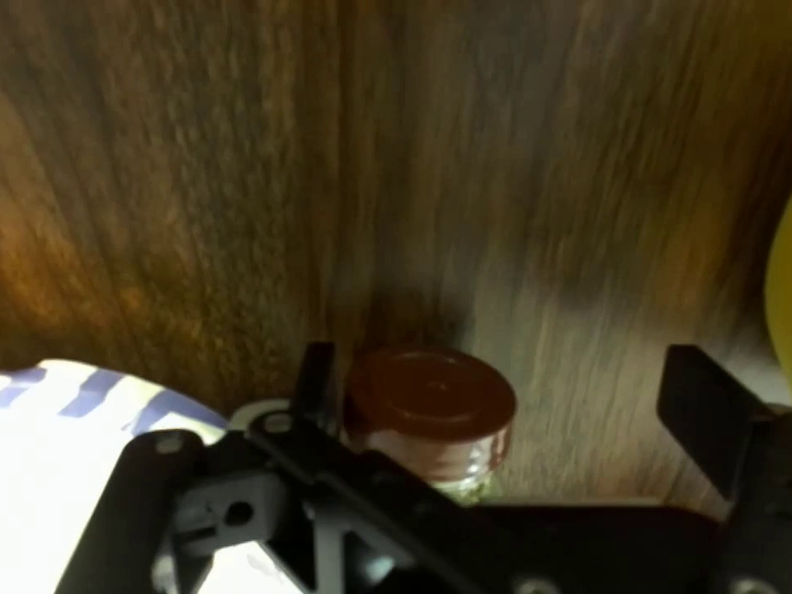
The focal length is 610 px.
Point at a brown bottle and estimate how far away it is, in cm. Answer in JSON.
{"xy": [429, 392], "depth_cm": 15.1}
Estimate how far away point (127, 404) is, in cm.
12.9
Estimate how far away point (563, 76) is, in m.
0.147
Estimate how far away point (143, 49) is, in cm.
13.3
